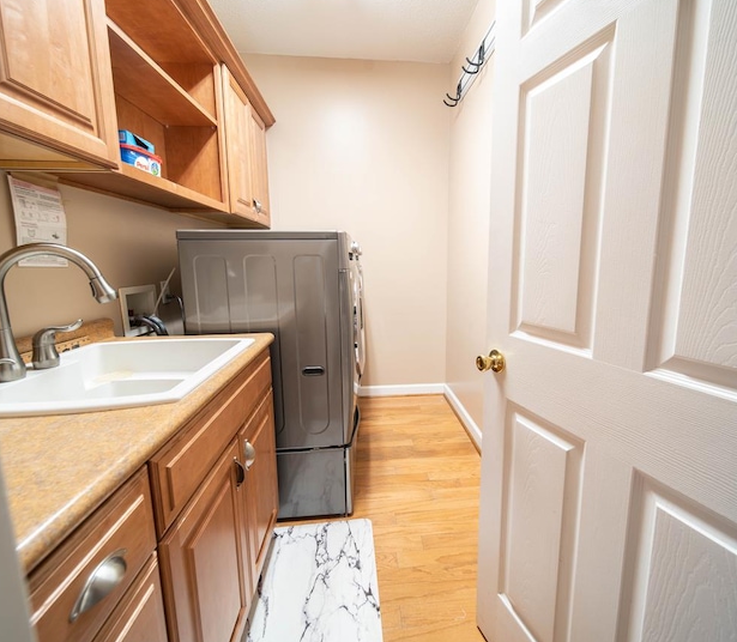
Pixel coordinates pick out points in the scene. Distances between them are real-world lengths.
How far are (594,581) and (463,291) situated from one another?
74.1 inches

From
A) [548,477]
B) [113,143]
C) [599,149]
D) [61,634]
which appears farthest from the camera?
[113,143]

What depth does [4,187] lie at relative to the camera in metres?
0.95

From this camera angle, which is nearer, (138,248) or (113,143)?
(113,143)

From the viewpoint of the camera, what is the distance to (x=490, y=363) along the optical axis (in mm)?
914

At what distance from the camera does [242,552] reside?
1015 millimetres

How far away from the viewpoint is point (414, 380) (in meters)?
2.95

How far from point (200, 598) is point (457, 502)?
128 centimetres

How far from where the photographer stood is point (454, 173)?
252 cm

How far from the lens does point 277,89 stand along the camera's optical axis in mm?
2466

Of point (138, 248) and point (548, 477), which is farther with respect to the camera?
point (138, 248)

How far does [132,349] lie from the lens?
1.17m

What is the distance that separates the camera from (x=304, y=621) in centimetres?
115

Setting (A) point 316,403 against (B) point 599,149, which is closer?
(B) point 599,149

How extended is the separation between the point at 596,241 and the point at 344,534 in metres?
1.52

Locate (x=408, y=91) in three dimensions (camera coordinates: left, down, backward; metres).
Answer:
(-0.31, -1.77, -2.52)

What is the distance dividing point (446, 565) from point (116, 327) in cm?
169

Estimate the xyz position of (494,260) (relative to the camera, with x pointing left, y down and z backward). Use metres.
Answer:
(-0.36, -0.17, -0.93)

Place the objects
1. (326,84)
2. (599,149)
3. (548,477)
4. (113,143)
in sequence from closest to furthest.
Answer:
(599,149), (548,477), (113,143), (326,84)

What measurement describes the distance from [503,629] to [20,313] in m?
1.68

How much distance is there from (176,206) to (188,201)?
0.26 metres

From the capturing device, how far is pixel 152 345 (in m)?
1.19

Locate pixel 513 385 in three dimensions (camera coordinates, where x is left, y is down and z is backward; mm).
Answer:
(-381, 167, -865)
